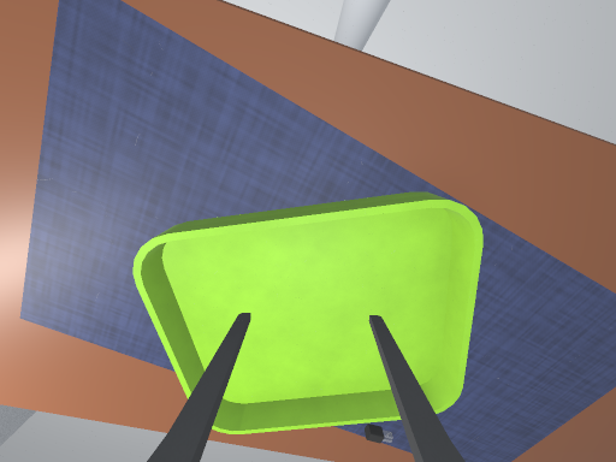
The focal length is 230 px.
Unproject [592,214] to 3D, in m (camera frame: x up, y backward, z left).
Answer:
(0.016, -0.217, -0.272)

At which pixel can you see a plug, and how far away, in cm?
[377,433], 30.9 cm

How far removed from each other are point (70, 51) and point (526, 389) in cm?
59.1

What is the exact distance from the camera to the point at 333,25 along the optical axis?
897 millimetres

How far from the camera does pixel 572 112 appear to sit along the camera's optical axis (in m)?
1.01

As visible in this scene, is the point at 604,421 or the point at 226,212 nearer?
the point at 226,212

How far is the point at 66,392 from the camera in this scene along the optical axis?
0.972 ft

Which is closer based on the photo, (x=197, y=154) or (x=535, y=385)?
(x=197, y=154)

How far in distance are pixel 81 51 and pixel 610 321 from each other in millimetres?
578

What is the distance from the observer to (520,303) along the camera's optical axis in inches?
9.88

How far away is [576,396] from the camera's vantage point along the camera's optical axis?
30.2 cm

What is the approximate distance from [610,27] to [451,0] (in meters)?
0.66

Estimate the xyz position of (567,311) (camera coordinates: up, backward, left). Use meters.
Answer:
(-0.090, -0.255, -0.291)

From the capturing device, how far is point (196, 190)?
0.679 ft

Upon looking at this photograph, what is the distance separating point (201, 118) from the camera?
18.7 centimetres

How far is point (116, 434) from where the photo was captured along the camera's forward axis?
175.5 centimetres

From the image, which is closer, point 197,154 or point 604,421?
point 197,154

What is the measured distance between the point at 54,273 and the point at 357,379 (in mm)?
359

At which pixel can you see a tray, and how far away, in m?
[318, 306], 0.247 m
